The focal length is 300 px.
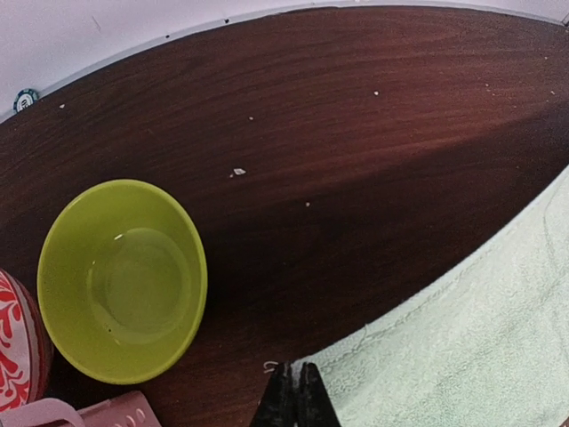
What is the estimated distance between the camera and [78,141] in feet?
0.72

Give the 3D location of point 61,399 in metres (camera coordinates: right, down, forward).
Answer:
(-0.179, 0.137, 0.156)

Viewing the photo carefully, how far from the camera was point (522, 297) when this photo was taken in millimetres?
188

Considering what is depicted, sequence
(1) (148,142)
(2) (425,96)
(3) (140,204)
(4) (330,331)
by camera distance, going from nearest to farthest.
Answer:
(3) (140,204)
(4) (330,331)
(1) (148,142)
(2) (425,96)

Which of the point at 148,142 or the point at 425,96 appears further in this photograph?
the point at 425,96

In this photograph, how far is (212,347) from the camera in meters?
0.18

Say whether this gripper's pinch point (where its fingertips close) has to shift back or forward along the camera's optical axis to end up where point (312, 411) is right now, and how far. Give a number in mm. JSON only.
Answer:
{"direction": "back", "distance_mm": 28}

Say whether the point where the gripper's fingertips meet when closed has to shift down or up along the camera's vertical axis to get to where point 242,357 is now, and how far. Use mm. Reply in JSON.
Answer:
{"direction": "down", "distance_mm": 33}

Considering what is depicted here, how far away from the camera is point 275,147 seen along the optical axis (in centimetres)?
22.0

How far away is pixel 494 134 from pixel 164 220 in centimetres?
29.3

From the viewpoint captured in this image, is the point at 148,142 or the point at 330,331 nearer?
the point at 330,331

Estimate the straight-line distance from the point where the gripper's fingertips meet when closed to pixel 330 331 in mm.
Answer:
96

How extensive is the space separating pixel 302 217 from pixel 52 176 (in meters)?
0.23

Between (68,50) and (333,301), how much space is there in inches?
14.66

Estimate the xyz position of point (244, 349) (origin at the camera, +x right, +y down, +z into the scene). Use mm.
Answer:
(-31, 81, 179)

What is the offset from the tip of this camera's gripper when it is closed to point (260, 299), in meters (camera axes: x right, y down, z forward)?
(-0.021, -0.003, 0.096)

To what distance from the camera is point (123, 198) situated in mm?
160

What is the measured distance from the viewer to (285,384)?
3.05 inches

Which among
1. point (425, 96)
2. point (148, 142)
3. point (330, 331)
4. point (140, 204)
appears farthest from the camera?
point (425, 96)

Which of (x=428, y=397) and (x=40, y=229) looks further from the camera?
(x=40, y=229)

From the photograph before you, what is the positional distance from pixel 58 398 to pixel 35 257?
0.385ft

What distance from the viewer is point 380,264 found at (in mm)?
197

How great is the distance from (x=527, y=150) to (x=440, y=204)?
14.0cm

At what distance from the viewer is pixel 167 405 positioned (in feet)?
0.54

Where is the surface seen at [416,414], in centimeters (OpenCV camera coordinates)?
(8.7, 13.4, 16.7)

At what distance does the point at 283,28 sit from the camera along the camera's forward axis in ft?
0.86

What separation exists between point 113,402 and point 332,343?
0.458 feet
